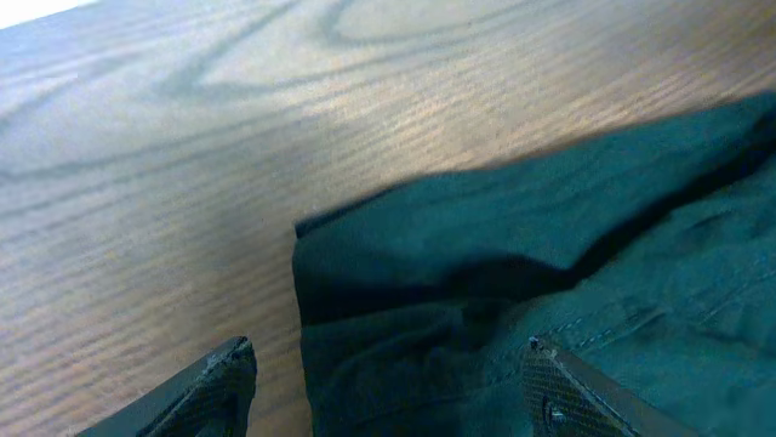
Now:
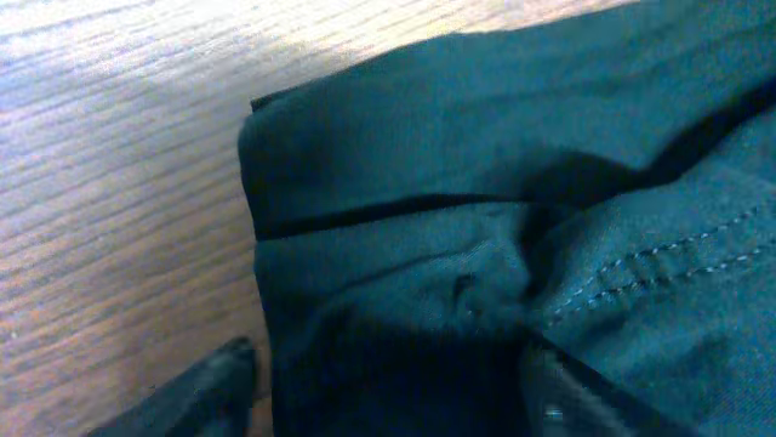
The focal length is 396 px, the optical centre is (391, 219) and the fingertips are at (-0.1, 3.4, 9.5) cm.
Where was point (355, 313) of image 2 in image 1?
[360, 372]
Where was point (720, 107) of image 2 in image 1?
[631, 215]
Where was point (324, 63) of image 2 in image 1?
[345, 189]
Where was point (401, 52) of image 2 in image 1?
[397, 195]
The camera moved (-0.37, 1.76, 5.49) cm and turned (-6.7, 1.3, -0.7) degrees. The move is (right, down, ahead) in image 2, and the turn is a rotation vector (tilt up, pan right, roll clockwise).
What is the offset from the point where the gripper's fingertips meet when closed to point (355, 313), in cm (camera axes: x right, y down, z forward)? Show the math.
Match in image 1: (360, 372)
Lens distortion: small
With the camera's turn undone = (360, 372) rotated by (6.7, -1.3, 0.7) degrees = (351, 321)
Disparity in y = 321 − 313 = 8 px, too small to triangulate
Depth by eye ≈ 9.3 cm
Right of the camera = (x − centre x) × depth ÷ focal length = (355 − 391) × 9.3 ÷ 396 = -0.8 cm
Down from the camera = (y − centre y) × depth ÷ focal length = (313 − 219) × 9.3 ÷ 396 = 2.2 cm
Offset = (right, down, depth) − fingertips = (-0.8, 2.2, 9.3) − (-0.1, 3.4, 9.5) = (-0.7, -1.2, -0.2) cm
If I closed now, would that point be between the fingertips? maybe
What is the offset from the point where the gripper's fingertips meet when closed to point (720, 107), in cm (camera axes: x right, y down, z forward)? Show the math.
Match in image 1: (631, 215)
Lens distortion: small
With the camera's turn undone = (631, 215) rotated by (6.7, -1.3, 0.7) degrees = (621, 172)
Disparity in x = 621 − 720 = -99 px
Pixels from centre = 621 − 391 = 230 px
Depth = (focal length × move right − pixels from centre × move ahead) ÷ disparity = (396 × (-0.37) − 230 × 5.49) ÷ (-99) = (-146.52 − 1262.7) ÷ (-99) = -1409.22 ÷ (-99) = 14.2 cm
Right of the camera ≈ 12.0 cm
Down from the camera ≈ -4.1 cm
Offset = (right, down, depth) − fingertips = (12.0, -4.1, 14.2) − (-0.1, 3.4, 9.5) = (12.1, -7.5, 4.7) cm
If I closed now, would that point be between the fingertips? no
